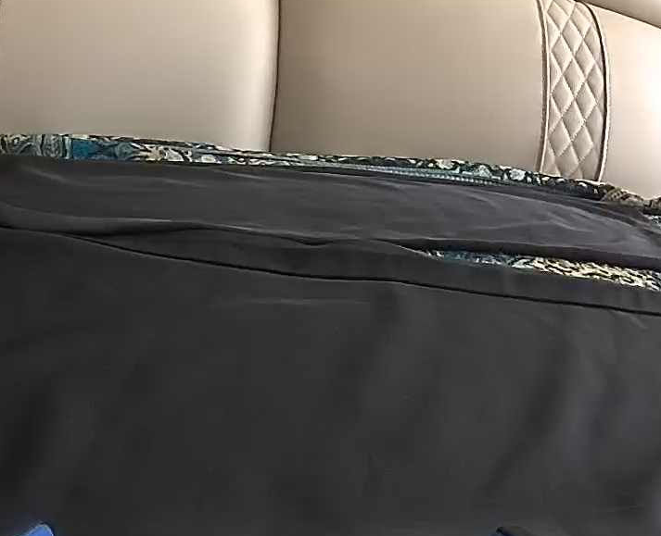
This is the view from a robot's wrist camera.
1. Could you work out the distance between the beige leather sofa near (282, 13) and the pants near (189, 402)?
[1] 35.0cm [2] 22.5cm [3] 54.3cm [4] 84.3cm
3
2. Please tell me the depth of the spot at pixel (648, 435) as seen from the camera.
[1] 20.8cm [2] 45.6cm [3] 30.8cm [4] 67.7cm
3
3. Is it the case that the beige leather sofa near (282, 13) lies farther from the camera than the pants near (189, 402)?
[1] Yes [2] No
1
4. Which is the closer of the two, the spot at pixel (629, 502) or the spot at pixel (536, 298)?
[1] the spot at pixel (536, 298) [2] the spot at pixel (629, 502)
2
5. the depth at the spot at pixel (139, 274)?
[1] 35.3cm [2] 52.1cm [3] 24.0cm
1
